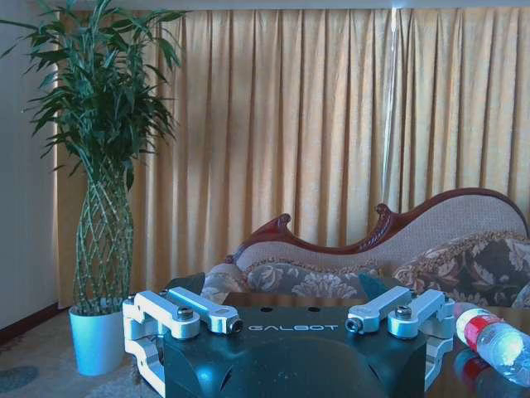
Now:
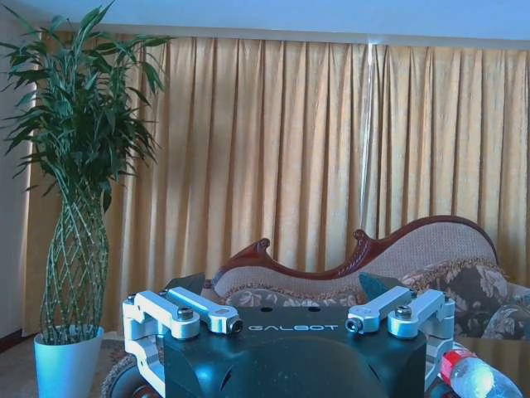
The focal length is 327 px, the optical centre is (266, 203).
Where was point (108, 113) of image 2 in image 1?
[128, 91]
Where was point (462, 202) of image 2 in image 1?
[491, 174]
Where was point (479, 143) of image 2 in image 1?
[511, 111]
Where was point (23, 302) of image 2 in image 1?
[57, 277]
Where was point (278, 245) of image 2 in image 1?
[299, 220]
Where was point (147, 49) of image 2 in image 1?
[163, 24]
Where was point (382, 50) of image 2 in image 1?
[406, 15]
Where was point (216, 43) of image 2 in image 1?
[232, 16]
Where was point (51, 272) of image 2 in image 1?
[81, 248]
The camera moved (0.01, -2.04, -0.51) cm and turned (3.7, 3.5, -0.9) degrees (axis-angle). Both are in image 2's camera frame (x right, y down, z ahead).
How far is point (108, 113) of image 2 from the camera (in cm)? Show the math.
Same point in image 1: (128, 91)
Lens distortion: small
Corrected for the turn = (128, 91) rotated by (-3.7, -3.5, 0.9) degrees = (109, 109)
Disparity in y = 109 − 113 = -4 px, too small to triangulate
Depth by eye ≈ 158.7 cm
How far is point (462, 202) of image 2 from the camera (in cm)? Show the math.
Same point in image 1: (491, 174)
Lens distortion: small
Corrected for the turn = (491, 174) rotated by (-3.7, -3.5, 0.9) degrees = (462, 199)
Disparity in y = 199 − 202 = -3 px, too small to triangulate
Depth by eye ≈ 246.3 cm
